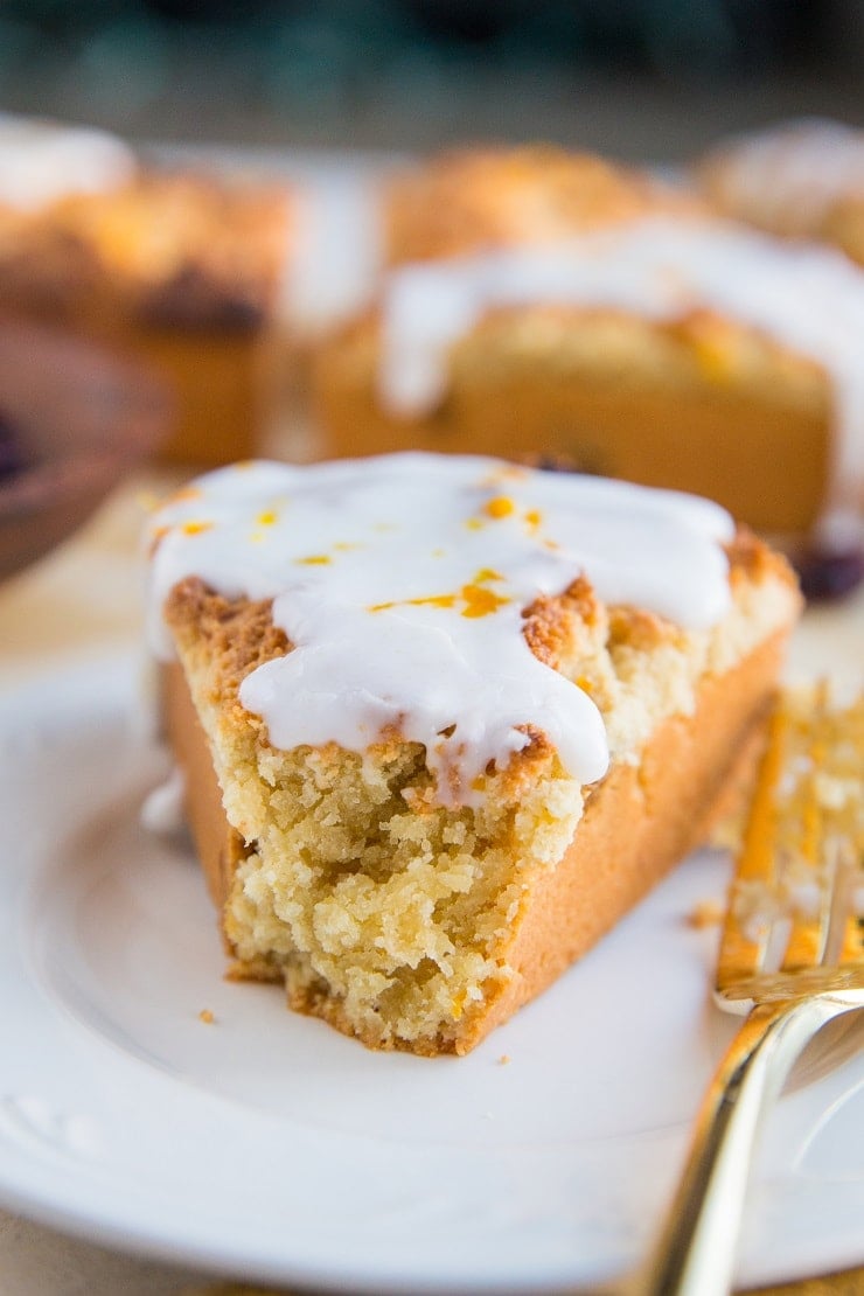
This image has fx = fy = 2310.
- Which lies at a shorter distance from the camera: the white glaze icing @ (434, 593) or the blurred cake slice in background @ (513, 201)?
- the white glaze icing
